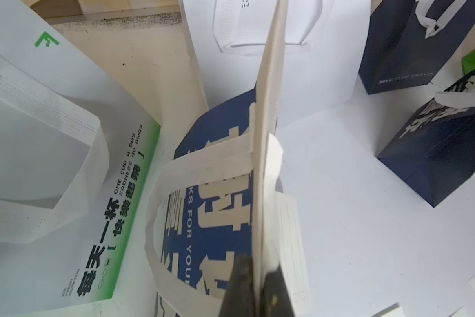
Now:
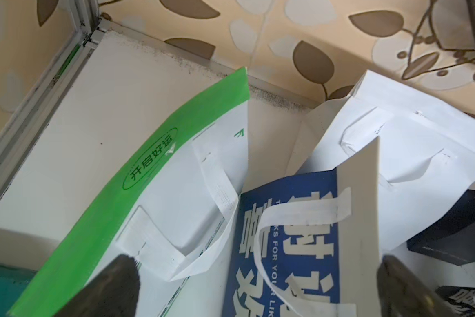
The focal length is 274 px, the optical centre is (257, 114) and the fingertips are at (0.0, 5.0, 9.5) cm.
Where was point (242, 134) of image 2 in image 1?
[53, 40]
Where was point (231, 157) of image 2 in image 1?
[65, 78]
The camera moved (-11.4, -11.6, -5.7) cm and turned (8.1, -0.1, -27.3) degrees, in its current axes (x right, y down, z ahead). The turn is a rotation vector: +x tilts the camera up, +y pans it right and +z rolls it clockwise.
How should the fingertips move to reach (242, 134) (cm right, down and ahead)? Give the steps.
In image 1: (53, 40)
Lens distortion: small
Corrected for the turn = (53, 40) rotated by (-8.1, 0.1, 27.3) degrees = (109, -1)
Parallax in y = -1 − 134 = -135 px
Pixels from centre = -1 − 114 = -115 px
Depth = (focal length × move down − pixels from centre × move ahead) / parallax = (274 × (-11.6) − (-115) × (-5.7)) / (-135) = (-3178.4 − 655.5) / (-135) = -3833.9 / (-135) = 28.4 cm
Right of the camera ≈ -1.6 cm
Down from the camera ≈ 1.9 cm
Offset = (right, down, depth) − fingertips = (-1.6, 1.9, 28.4) − (0.0, 5.0, 9.5) = (-1.6, -3.1, 18.9) cm
If I closed now, would that point be between the fingertips? no
